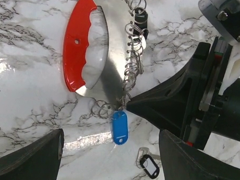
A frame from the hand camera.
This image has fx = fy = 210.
Operator: distance camera the dark oval-headed key @ (150, 165)
Robot: ~12.6 inches
Operator: gripper has to go right for the dark oval-headed key @ (150, 165)?
Robot: Yes
